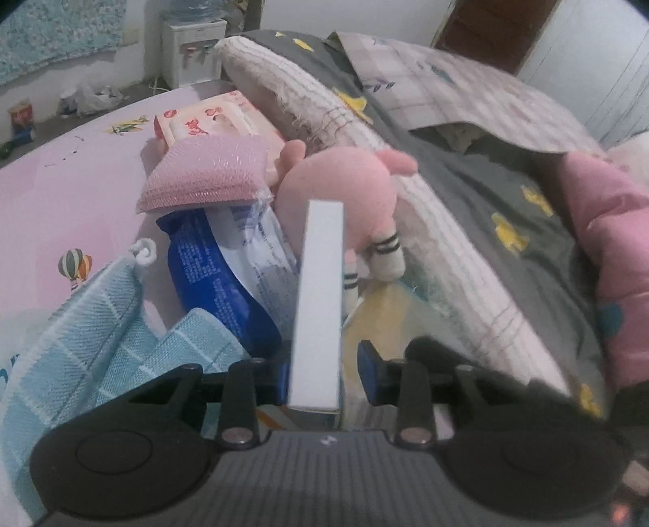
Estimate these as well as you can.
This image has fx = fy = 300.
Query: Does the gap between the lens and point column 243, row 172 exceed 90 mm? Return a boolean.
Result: true
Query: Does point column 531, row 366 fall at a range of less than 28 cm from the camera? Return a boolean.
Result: true
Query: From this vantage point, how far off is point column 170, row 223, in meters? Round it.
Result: 0.19 m
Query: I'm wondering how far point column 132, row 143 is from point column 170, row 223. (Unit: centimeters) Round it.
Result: 22 cm
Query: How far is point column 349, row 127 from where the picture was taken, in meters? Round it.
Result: 0.26 m
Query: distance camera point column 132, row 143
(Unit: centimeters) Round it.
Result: 30 cm
